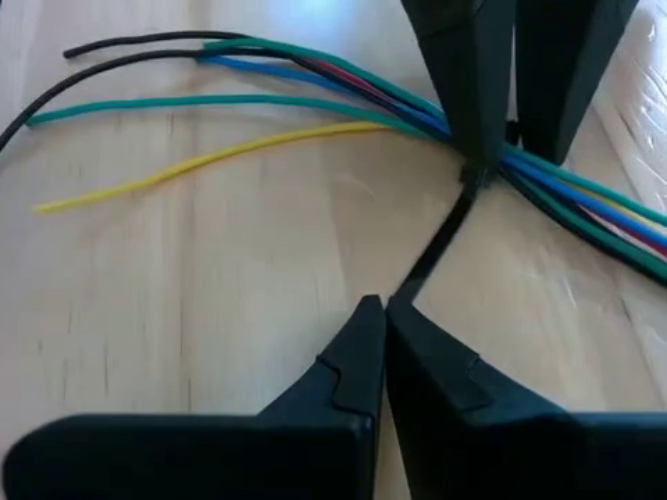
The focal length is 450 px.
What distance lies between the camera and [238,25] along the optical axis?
150mm

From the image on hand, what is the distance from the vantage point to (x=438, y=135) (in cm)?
12.3

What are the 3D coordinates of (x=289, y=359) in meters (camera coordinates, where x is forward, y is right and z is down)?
(0.098, -0.009, 0.023)

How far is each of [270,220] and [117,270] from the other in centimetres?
3.8

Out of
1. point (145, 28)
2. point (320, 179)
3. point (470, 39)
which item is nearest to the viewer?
point (470, 39)

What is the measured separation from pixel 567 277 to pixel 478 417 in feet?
0.198

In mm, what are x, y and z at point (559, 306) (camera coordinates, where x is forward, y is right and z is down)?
(100, 51, 13)

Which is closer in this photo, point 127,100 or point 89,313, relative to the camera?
point 89,313

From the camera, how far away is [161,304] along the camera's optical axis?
10.6 cm

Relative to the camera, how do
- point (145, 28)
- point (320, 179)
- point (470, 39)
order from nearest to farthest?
point (470, 39), point (320, 179), point (145, 28)

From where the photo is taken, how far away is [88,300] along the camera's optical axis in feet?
0.350

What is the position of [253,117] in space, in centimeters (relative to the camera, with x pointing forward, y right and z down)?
(13.3, -2.3, -3.9)

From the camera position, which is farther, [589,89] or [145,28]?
[145,28]

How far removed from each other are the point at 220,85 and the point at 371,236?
0.070 m

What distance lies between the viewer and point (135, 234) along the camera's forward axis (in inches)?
4.53

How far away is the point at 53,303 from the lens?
0.350 ft

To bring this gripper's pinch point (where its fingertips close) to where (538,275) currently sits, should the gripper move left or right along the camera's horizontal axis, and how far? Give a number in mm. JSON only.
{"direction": "right", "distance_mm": 32}

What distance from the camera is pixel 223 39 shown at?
146mm

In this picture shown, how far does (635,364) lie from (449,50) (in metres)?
0.079

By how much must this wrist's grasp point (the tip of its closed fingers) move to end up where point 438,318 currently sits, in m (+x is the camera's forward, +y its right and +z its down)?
(-0.007, 0.008, -0.003)

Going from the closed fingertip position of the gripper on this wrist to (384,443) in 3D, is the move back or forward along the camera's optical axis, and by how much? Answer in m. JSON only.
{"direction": "back", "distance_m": 0.019}

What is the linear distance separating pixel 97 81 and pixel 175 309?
8.5cm

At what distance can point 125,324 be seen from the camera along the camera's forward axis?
0.104 metres

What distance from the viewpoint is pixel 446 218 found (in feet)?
0.367

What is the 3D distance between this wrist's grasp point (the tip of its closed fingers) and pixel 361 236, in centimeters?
2.3

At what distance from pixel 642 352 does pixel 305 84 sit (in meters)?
0.113
